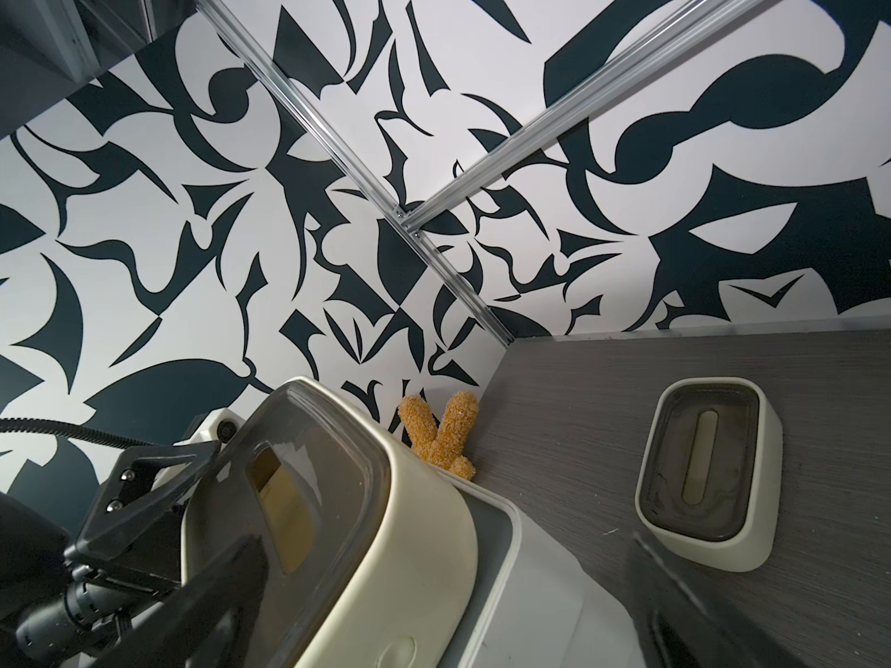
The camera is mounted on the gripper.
Side offset from my fingertips to the dark lid located at (698, 481) in cm?

right 28.0

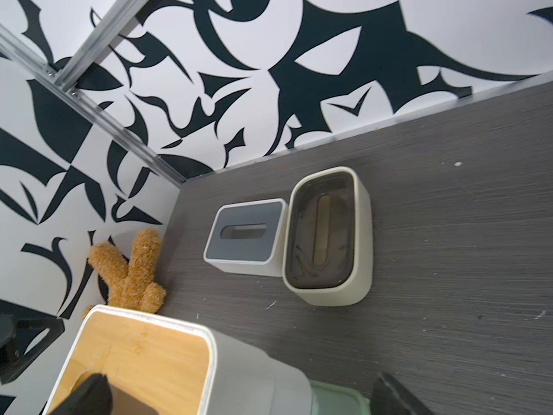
Side offset from my fingertips to the dark lid located at (322, 223) in cm?

right 11.8

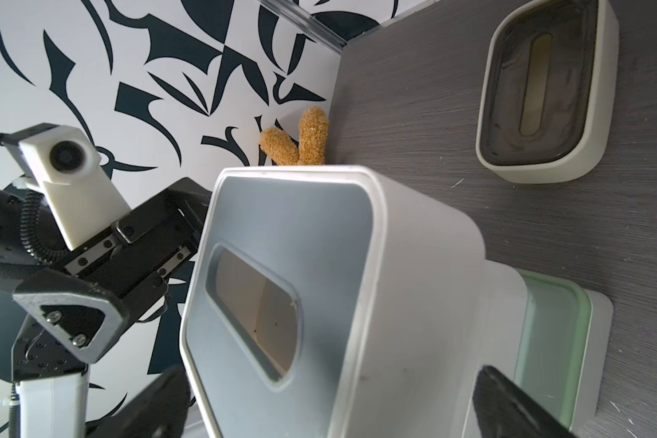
Side offset from my fingertips to the dark lid in cm?

right 23.6

